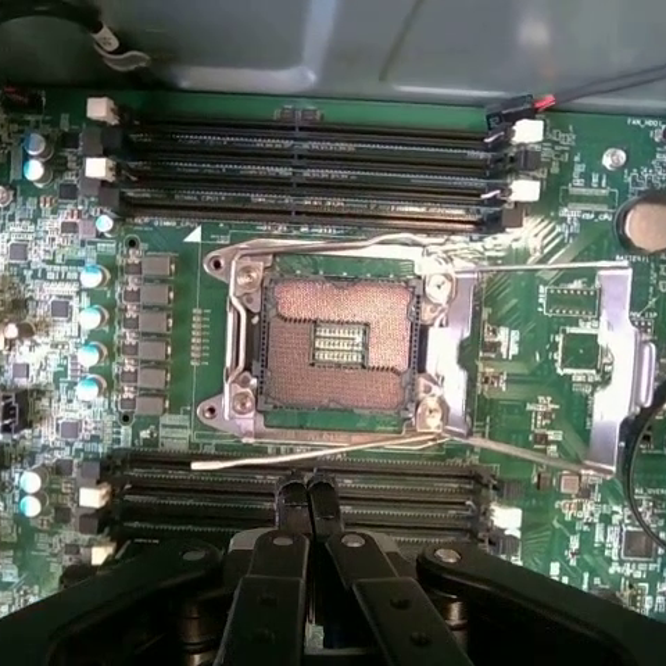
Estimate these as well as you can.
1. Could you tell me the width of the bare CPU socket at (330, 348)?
5.8 centimetres.
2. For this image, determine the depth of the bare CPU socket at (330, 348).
20.7 centimetres.
